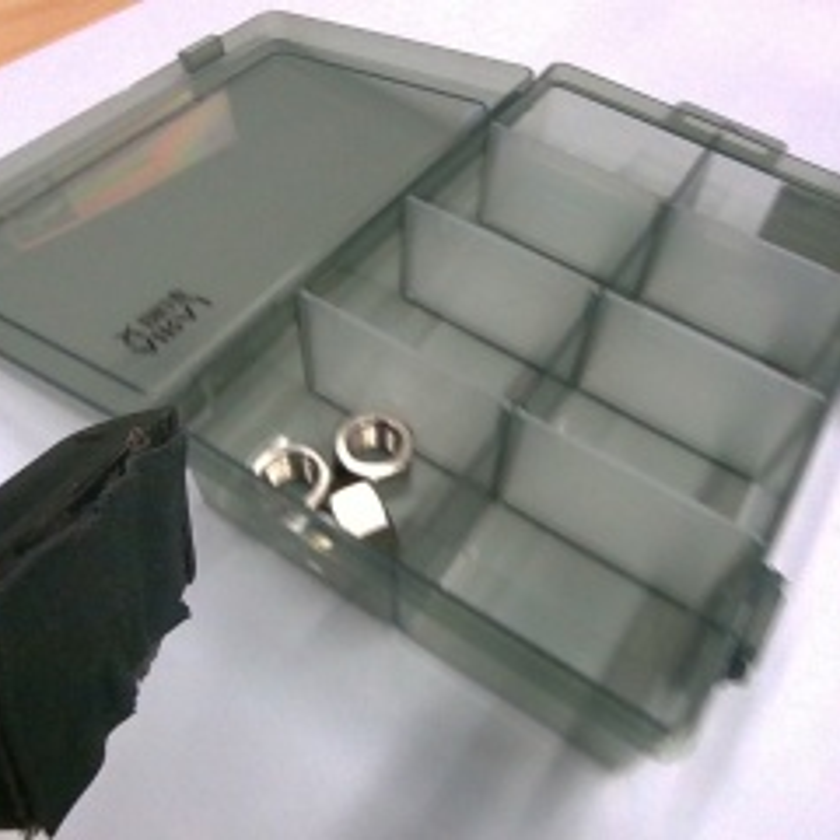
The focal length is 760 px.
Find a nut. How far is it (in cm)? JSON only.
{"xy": [376, 439], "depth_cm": 21.2}
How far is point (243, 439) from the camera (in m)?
0.214
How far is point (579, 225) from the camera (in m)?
0.257
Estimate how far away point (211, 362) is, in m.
0.188
